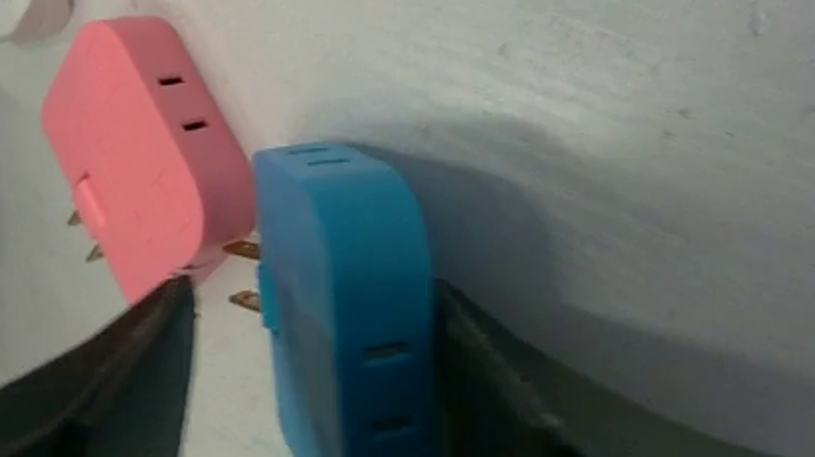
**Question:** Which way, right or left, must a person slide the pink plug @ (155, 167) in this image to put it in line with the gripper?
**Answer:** Right

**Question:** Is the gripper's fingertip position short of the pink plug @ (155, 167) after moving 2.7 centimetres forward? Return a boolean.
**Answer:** True

